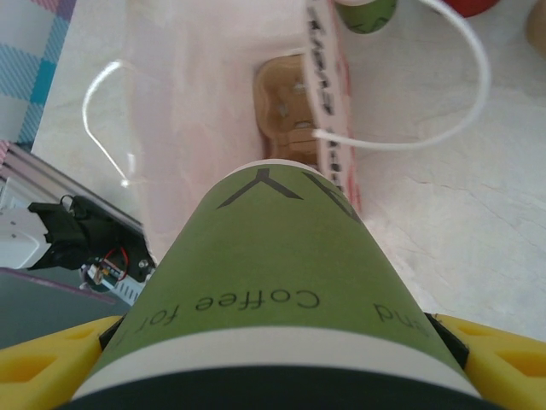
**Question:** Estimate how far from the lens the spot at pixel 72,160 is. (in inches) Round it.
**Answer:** 24 in.

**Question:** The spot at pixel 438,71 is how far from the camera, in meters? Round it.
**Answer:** 0.39 m.

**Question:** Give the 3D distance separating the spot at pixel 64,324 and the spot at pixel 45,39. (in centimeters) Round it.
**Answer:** 54 cm.

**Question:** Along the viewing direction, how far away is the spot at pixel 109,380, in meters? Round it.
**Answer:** 0.05 m.

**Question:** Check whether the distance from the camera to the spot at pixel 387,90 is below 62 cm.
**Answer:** Yes.

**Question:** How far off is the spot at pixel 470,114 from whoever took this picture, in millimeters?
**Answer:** 377 mm.

